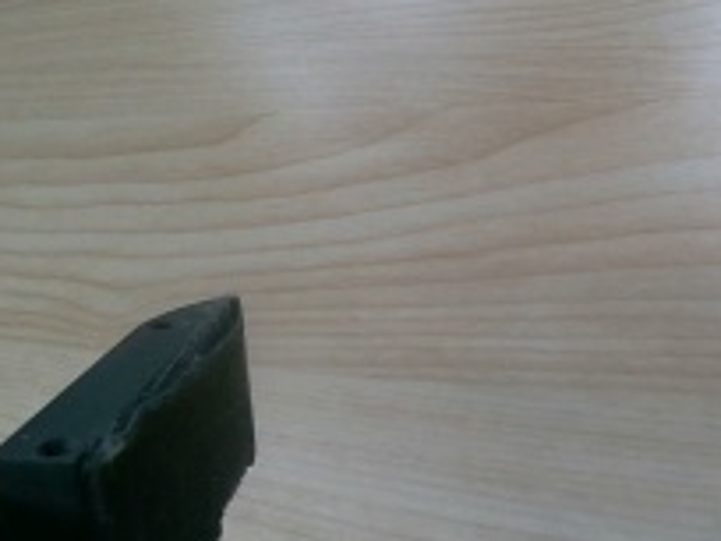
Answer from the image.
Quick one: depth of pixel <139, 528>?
around 73 mm
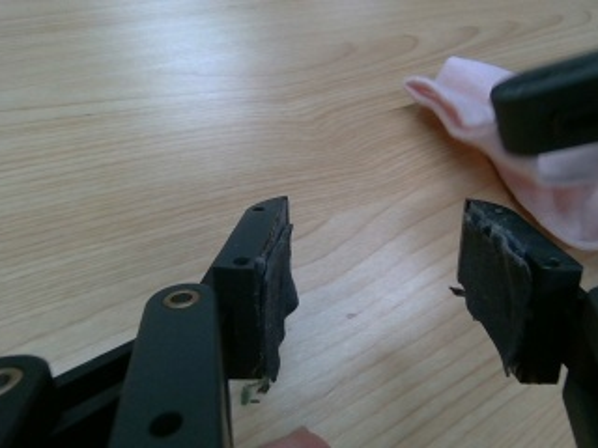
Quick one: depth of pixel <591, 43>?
around 255 mm
